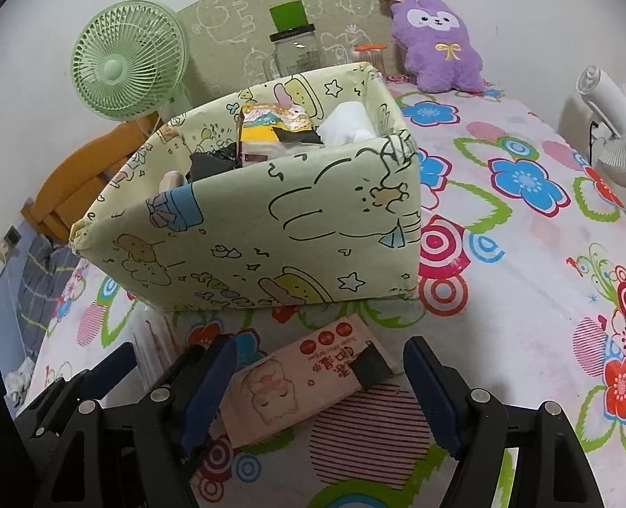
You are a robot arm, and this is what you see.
The z-distance from the camera to pixel 364,418 is 11.3 centimetres.
Of pixel 142,254 and pixel 217,373, nearest the camera position is pixel 217,373.
Taking depth into account, pixel 364,418 and pixel 200,352 are 9.8 centimetres apart.
The vector from pixel 217,373 to pixel 316,198 has a length of 7.4 centimetres.
